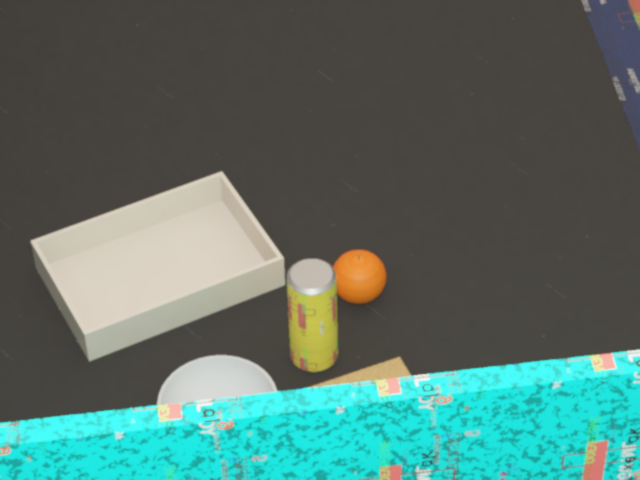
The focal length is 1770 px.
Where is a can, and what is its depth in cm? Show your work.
Position in the image: (312, 314)
Opposite edges: (289, 315), (336, 315)
Span in the image = 336 - 289 = 47 px
Actual span ≈ 5.1 cm
Depth = focal length · actual span / span in the image = 1770 · 5.1 / 47 = 192.1 cm
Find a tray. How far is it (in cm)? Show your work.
Position in the image: (157, 264)
Opposite edges: (56, 302), (258, 223)
Span in the image = √((258 - 56)² + (302 - 223)²) = 217 px
Actual span ≈ 25.2 cm
Depth = focal length · actual span / span in the image = 1770 · 25.2 / 217 = 205.5 cm
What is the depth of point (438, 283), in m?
2.06
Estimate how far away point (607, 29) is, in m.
3.41
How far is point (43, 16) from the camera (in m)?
2.43
